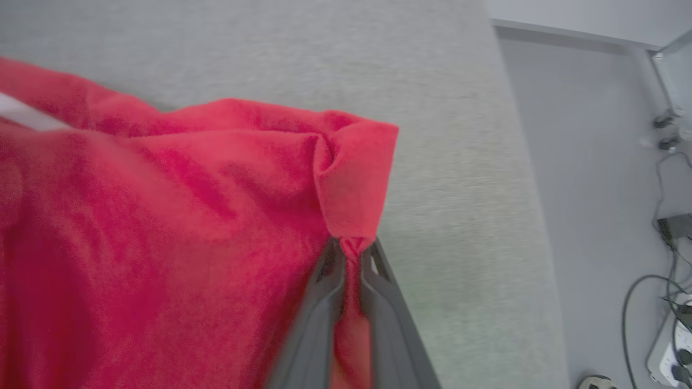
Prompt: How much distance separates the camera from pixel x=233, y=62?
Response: 183 millimeters

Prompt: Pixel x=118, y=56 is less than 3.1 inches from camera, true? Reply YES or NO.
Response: NO

